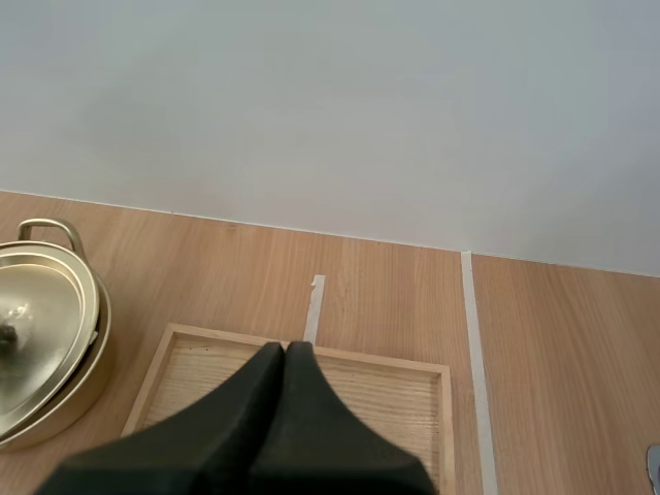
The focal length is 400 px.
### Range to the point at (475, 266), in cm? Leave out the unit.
45.4

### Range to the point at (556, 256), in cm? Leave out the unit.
45.2

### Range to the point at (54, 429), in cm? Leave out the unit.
31.1

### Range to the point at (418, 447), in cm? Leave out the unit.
32.9

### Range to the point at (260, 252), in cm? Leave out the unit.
45.1

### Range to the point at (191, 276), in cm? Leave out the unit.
42.6

